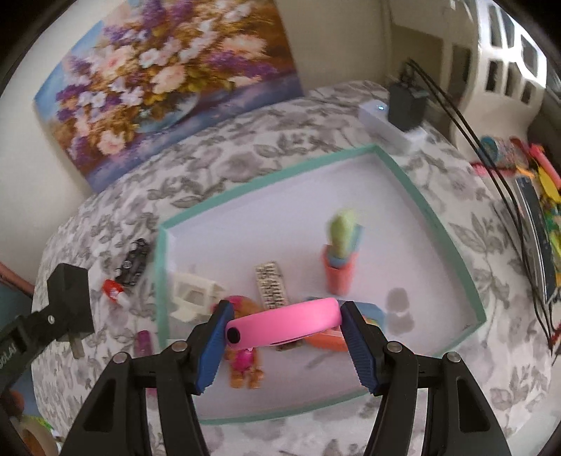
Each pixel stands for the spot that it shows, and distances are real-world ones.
<question>distance between point (186, 383) and point (320, 421)? No need to be exact.</question>
<answer>Roughly 15 centimetres in a straight line.</answer>
<question>Please report the distance between the lens and point (262, 350). No need to be exact.</question>
<answer>About 18 centimetres.</answer>
<question>Give me the range from the camera to point (412, 288). No need to be exact.</question>
<answer>17 centimetres, roughly.</answer>
<question>What distance separates point (320, 421) from the camera? No need to be exact.</question>
<answer>Roughly 14 centimetres.</answer>
<question>Check which of point (182, 409) and point (338, 417) is farther from the camera.</question>
<answer>Point (338, 417), I'd say.</answer>
<question>At what distance from the camera does point (451, 288) appear? No need to be exact.</question>
<answer>Maybe 16 centimetres.</answer>
<question>Tell me the distance between the camera and point (186, 383). No need to be exact.</question>
<answer>Roughly 6 centimetres from the viewpoint.</answer>
<question>How far is point (338, 417) located from point (262, 350)? No need to be exact.</question>
<answer>9 centimetres or so.</answer>
